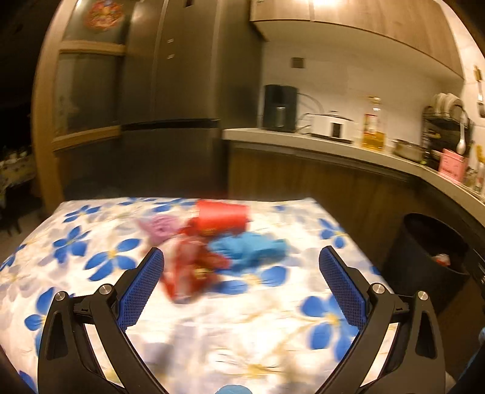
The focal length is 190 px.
Which way must the pink crumple move to be centred horizontally in the photo, right or left?
right
Is the red cup less wide than 1 in? True or false?
false
